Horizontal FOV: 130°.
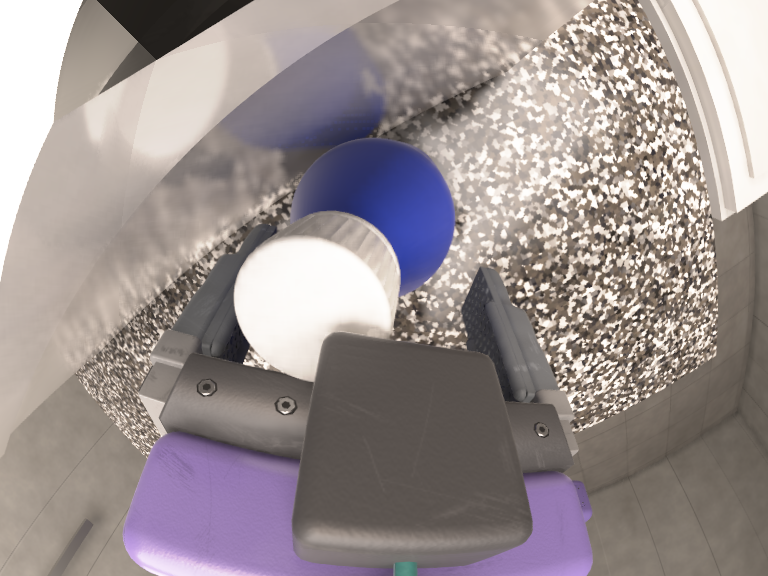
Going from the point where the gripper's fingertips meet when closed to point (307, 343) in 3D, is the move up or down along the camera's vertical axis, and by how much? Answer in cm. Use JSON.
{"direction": "down", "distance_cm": 1.9}

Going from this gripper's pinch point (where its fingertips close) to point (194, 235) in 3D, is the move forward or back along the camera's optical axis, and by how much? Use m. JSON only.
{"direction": "back", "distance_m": 0.024}

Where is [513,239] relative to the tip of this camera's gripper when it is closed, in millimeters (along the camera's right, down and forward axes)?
(97, -26, 70)

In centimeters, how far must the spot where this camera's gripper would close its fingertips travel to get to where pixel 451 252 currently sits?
9.7

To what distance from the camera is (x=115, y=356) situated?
1.118 feet

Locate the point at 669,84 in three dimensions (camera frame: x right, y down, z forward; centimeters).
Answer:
(21.9, -15.6, 15.8)

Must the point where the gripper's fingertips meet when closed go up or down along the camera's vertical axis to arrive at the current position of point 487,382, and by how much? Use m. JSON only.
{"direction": "down", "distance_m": 0.024}

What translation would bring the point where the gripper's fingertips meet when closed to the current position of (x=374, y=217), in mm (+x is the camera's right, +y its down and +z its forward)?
(2, -10, -73)

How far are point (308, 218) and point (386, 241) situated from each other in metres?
0.02

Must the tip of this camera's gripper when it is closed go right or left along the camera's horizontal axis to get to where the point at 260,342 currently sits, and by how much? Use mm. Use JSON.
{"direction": "left", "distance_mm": 21}

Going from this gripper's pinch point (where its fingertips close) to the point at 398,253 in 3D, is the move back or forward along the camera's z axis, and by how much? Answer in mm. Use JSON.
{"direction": "back", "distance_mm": 70}

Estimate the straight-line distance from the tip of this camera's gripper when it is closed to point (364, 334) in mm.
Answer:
98

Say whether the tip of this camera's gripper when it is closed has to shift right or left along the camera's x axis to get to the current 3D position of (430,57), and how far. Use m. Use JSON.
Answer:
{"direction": "right", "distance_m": 0.017}

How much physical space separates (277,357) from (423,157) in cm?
9.1

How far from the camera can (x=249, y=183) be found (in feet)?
0.36

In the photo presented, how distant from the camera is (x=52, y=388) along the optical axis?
8.52 inches

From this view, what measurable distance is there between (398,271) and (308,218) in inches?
0.93

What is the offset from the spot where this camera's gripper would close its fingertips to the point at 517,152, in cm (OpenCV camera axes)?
(9.4, -8.3, 4.5)

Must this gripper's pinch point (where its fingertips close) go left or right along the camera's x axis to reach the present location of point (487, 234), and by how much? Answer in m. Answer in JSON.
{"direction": "right", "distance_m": 0.077}

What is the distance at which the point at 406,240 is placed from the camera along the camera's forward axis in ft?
0.30
